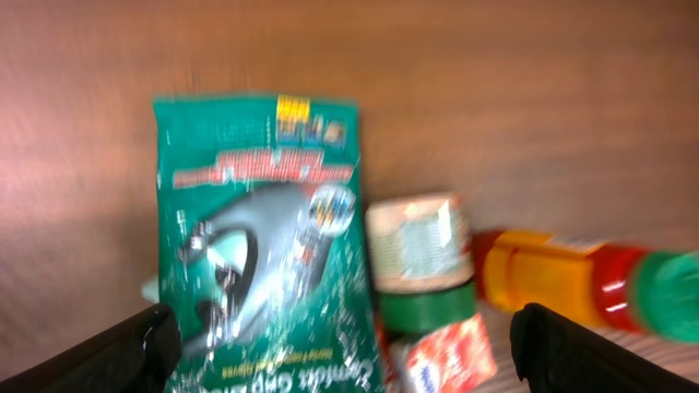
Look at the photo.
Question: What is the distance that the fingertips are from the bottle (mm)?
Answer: 152

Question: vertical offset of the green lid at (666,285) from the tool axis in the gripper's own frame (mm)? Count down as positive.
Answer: 33

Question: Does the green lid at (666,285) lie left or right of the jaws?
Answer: right

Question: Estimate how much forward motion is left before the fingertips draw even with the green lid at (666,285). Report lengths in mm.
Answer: 55

